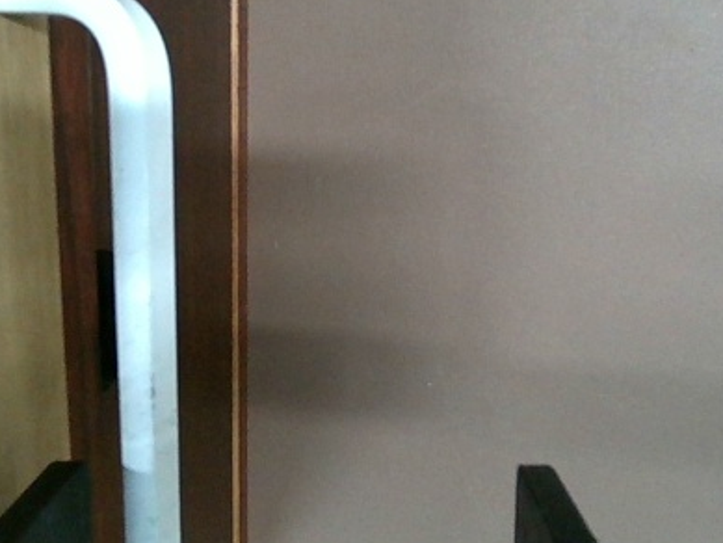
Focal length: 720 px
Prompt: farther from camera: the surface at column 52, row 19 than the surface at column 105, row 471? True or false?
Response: false

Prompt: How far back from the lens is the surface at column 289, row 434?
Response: about 31.1 centimetres

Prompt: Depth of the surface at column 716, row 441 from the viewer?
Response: about 27.7 centimetres

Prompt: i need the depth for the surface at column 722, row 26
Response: about 24.2 centimetres

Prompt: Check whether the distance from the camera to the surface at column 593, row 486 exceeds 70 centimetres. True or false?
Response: false

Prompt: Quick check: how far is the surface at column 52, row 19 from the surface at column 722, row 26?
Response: about 21.2 centimetres

